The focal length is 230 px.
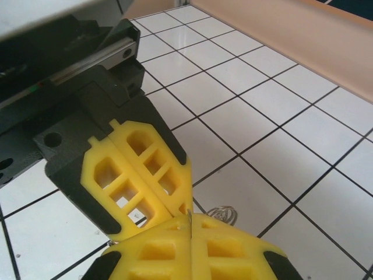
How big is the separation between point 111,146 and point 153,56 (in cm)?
46.4

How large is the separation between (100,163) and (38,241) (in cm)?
23.3

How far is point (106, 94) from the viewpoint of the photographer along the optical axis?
0.327 ft

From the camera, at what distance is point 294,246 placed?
266mm

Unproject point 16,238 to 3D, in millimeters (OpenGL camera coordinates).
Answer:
(-192, -109, -258)

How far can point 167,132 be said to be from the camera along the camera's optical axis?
112mm

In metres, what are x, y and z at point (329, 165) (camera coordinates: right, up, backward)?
(0.215, -0.034, -0.343)

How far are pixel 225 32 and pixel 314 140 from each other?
385 mm

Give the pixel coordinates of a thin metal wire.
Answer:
(189,217)

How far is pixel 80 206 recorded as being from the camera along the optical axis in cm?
8.8

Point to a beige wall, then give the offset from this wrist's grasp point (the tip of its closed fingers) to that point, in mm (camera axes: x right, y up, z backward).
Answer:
[291,35], offset (247, 288, -447)

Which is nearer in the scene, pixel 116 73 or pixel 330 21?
pixel 116 73

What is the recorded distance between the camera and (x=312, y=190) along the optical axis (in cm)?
31.4

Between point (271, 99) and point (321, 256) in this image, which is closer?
point (321, 256)

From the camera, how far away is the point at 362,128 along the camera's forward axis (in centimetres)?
39.4

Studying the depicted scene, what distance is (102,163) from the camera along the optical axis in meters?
0.096

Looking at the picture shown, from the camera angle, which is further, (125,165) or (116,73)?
(116,73)

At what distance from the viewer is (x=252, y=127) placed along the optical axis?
386 mm

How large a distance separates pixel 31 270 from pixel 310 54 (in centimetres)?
62.8
